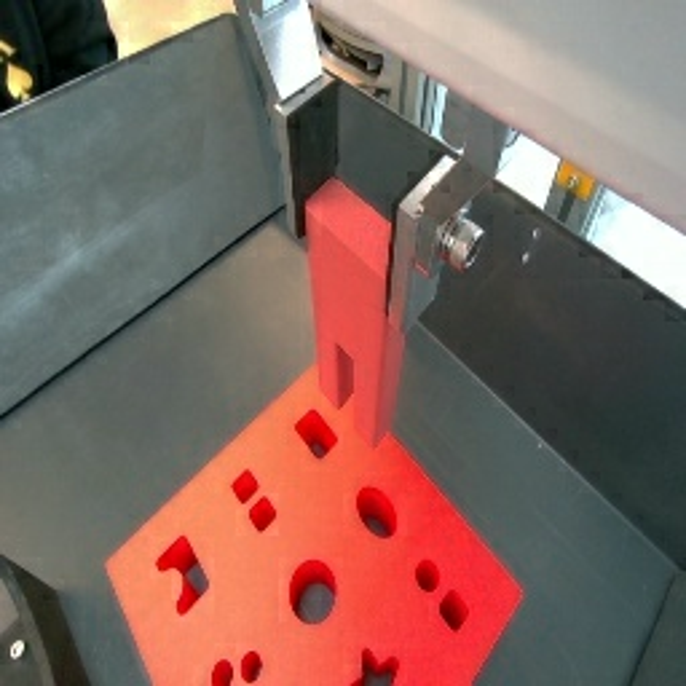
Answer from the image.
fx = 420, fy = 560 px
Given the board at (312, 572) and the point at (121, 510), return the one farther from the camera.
the point at (121, 510)
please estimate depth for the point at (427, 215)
approximately 10.5 centimetres
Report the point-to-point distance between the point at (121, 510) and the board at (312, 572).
approximately 19.4 centimetres
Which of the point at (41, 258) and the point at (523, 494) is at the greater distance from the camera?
the point at (41, 258)
